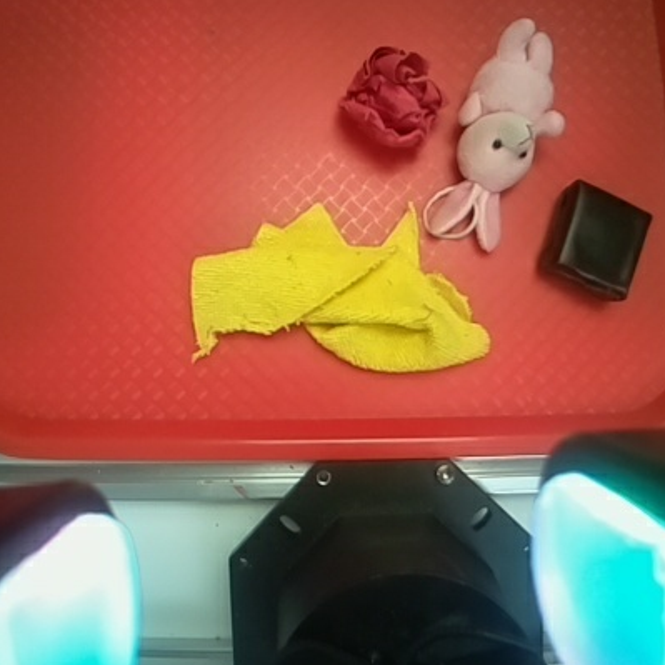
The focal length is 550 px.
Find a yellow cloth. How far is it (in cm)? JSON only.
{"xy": [332, 297], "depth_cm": 27.0}
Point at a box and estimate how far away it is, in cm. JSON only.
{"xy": [597, 240], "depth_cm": 26.4}
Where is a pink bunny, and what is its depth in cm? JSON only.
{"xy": [507, 135], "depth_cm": 25.4}
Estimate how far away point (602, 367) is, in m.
0.285
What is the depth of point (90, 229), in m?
0.283
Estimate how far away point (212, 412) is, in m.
0.279
